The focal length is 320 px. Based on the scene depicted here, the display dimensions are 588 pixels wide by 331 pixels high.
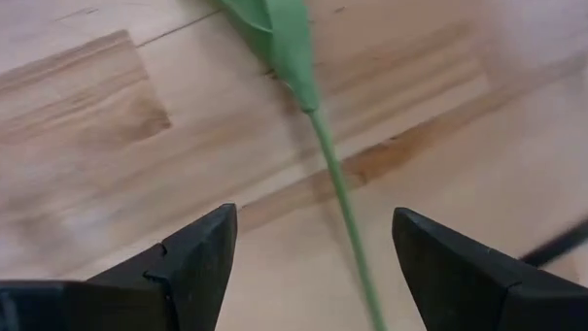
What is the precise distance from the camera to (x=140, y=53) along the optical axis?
0.131 meters

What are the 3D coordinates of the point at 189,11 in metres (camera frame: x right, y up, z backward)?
(-0.045, 0.066, -0.133)

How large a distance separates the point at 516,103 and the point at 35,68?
22.8 centimetres

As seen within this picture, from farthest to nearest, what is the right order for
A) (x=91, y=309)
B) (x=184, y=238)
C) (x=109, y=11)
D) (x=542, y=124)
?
(x=542, y=124)
(x=109, y=11)
(x=184, y=238)
(x=91, y=309)

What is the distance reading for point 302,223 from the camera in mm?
150

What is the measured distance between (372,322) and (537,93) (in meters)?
0.152

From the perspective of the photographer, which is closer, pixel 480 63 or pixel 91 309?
pixel 91 309

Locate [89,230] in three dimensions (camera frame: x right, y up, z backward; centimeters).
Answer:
(-8.7, -2.8, -13.1)

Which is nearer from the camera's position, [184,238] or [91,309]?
[91,309]

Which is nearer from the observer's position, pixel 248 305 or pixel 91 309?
pixel 91 309

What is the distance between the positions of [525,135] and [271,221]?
5.73 inches

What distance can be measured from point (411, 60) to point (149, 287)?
15.0 centimetres

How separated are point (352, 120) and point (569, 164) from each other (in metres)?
0.134

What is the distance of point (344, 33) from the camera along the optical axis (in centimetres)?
14.7

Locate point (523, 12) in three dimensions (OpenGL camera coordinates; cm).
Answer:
(12.1, 8.1, -16.6)

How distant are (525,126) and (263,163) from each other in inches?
5.67

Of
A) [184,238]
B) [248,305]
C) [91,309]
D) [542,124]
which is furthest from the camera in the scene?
[542,124]

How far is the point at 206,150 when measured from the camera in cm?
13.9

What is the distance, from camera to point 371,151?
154 millimetres

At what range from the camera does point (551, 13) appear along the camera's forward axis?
0.169 metres

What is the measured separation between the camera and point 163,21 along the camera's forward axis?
0.131m

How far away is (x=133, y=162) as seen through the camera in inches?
5.24

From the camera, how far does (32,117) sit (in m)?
0.124
